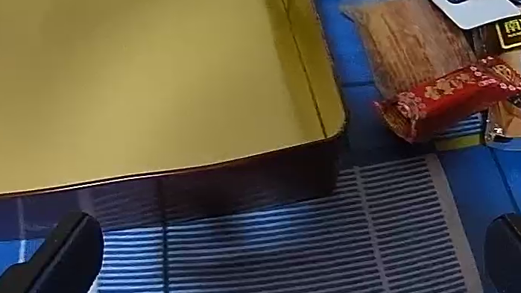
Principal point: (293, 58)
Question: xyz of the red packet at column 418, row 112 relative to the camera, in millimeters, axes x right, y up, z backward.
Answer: (61, -16, -217)

